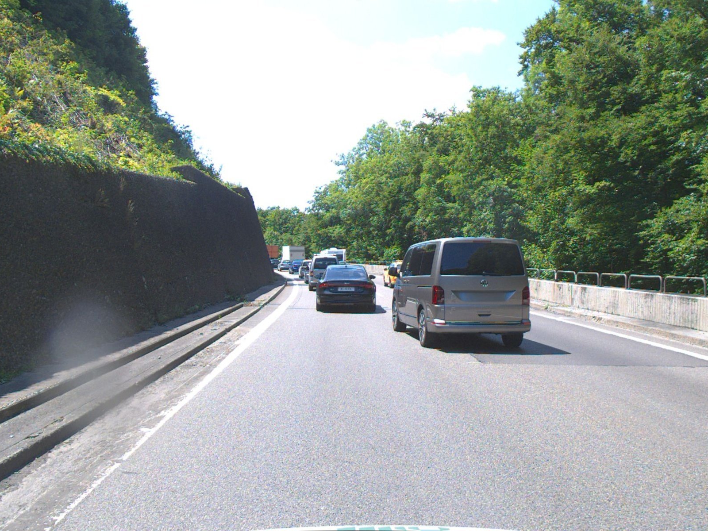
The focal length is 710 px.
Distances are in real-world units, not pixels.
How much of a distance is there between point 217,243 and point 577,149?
17124 millimetres

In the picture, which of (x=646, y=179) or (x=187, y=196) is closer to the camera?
(x=187, y=196)

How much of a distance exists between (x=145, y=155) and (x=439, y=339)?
2043 cm

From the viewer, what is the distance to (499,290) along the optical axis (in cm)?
1199

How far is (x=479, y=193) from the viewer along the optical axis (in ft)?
154

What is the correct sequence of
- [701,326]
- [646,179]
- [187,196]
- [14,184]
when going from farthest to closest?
[646,179] > [187,196] > [701,326] > [14,184]

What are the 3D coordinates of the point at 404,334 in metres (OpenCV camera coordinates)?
(1.07, 1.40, 15.30)

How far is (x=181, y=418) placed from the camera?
6860 mm

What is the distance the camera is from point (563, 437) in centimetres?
628

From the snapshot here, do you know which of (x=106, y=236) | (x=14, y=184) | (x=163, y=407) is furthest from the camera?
(x=106, y=236)

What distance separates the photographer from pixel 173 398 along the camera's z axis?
7826 mm

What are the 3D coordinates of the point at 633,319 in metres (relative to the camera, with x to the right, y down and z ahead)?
(7.02, 1.28, 17.90)

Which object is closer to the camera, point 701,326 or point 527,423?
point 527,423

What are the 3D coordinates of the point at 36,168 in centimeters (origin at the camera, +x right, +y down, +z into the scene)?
(-456, -133, 1026)

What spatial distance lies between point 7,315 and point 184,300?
30.2 ft

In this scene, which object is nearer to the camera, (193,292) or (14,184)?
(14,184)

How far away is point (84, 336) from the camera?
1025 cm

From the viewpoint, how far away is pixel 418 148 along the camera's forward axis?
259ft

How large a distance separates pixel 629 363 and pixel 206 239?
15.3m

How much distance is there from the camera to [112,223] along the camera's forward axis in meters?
13.2

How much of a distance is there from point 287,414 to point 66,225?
5.57 meters

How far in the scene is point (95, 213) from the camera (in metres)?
12.4

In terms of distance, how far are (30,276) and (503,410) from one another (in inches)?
235
